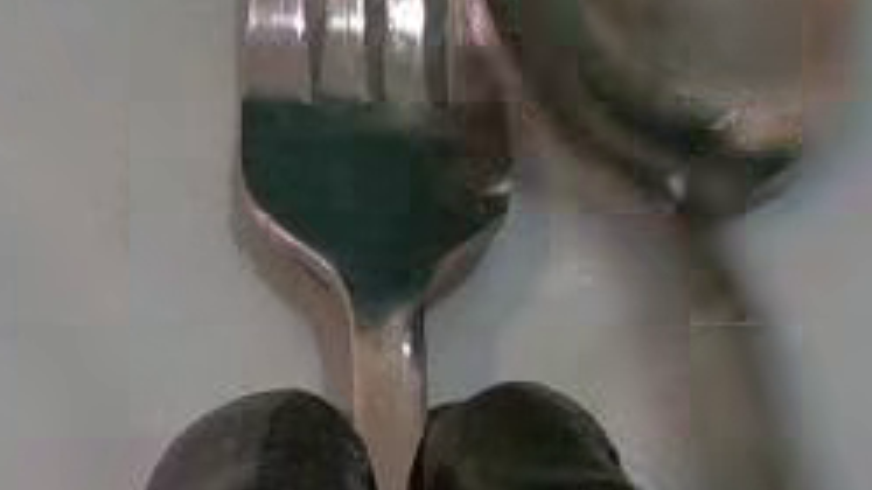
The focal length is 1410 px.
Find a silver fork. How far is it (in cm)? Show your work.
Location: (376, 162)
Endpoints: (239, 150), (509, 150)
Apparent size = 509 - 239 = 270 px
True size ≈ 2.4 cm
Depth = focal length · true size / apparent size = 1410 · 2.4 / 270 = 12.5 cm
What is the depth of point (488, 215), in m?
0.119
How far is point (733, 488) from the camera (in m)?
0.107
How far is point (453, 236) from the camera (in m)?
0.118
